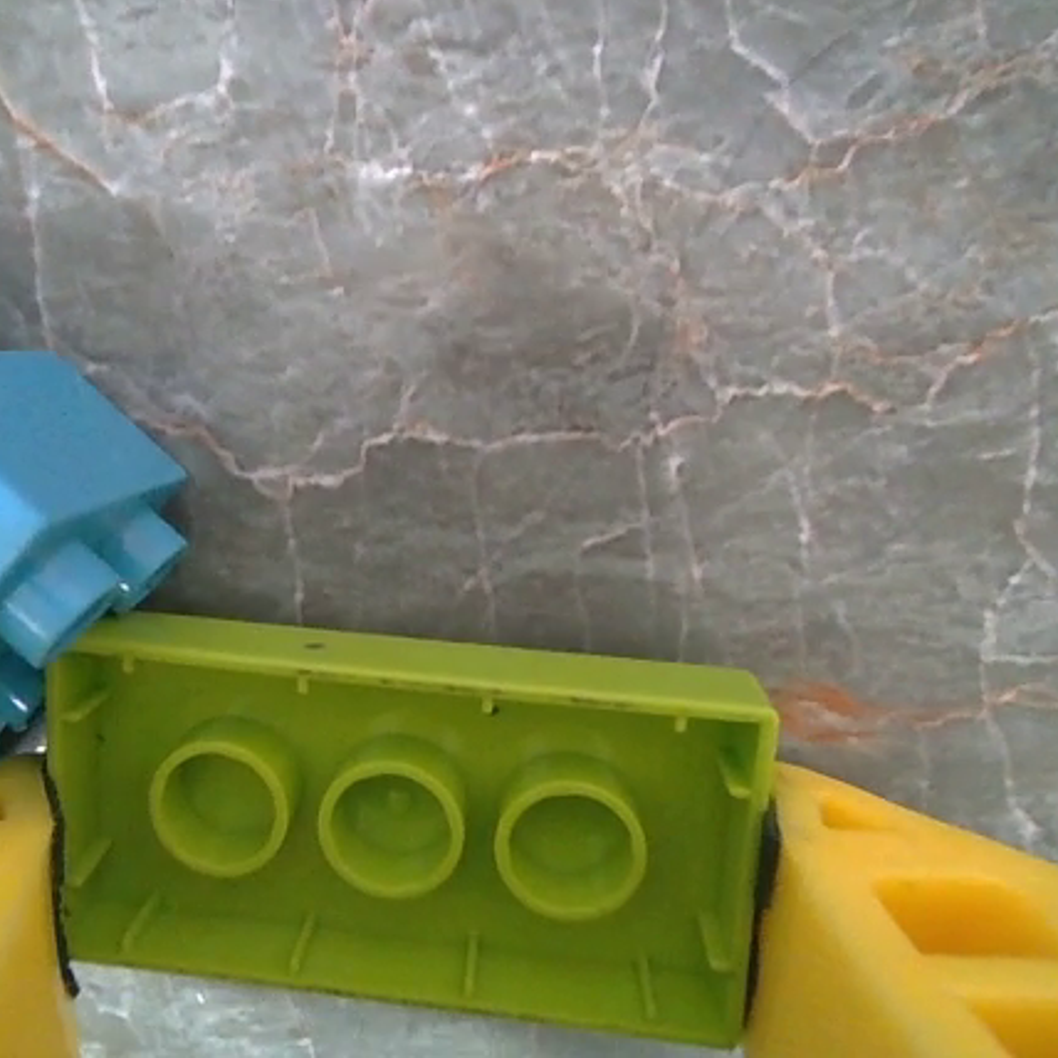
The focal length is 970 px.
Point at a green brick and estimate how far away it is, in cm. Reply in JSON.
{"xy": [480, 829], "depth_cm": 8.6}
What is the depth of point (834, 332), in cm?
9.1
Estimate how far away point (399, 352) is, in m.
0.10
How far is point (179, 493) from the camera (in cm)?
9.9
